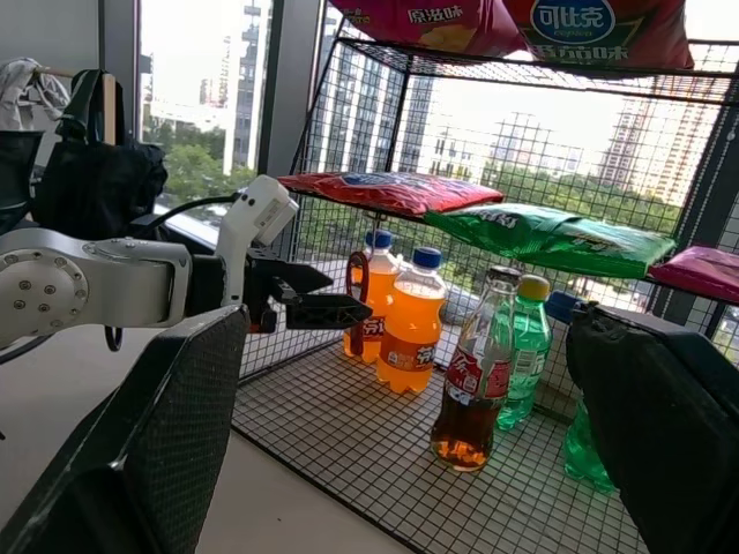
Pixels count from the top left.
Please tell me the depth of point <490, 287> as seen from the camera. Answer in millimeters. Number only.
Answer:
382
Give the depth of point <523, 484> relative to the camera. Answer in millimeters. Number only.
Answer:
380
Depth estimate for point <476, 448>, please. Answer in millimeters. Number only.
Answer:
381
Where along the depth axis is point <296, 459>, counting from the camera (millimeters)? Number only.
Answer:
364
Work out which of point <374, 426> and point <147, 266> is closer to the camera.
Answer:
point <147, 266>
